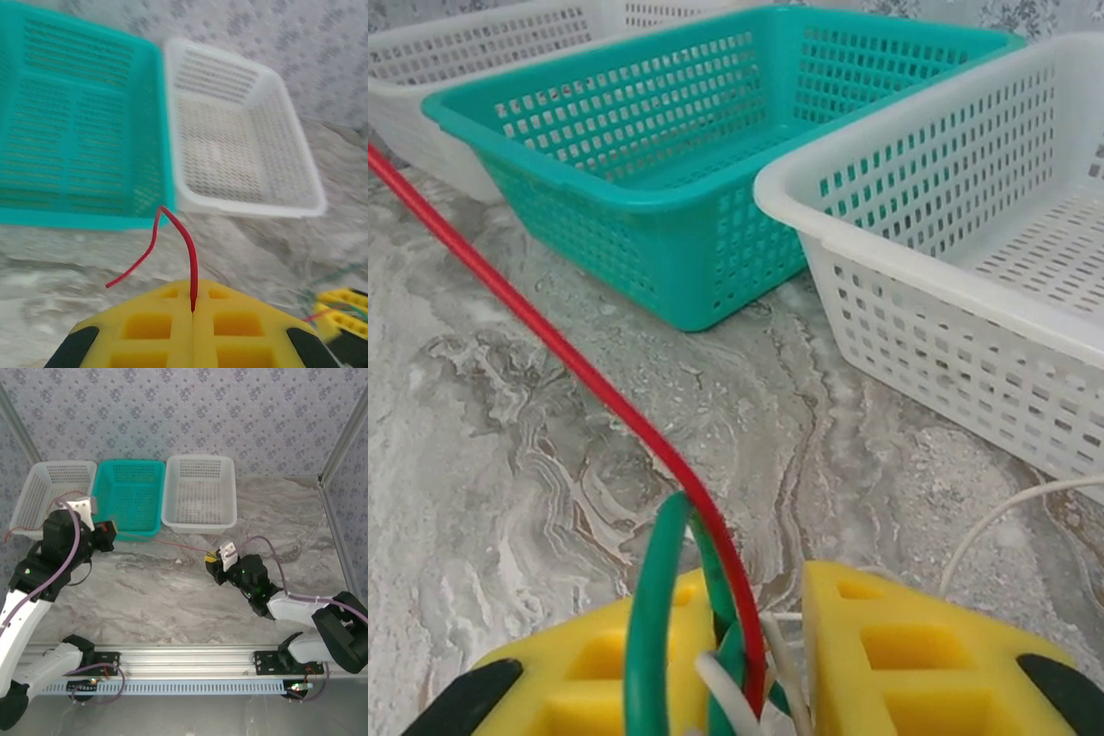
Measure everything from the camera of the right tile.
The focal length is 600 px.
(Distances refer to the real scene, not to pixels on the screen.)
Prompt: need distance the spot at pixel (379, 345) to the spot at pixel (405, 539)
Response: 15.9 centimetres

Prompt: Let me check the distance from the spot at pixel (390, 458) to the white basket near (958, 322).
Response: 27.2 centimetres

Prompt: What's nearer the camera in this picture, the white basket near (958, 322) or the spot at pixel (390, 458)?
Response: the white basket near (958, 322)

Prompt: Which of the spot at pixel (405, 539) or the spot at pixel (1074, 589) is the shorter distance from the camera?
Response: the spot at pixel (1074, 589)

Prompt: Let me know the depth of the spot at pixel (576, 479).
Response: 28.0 centimetres

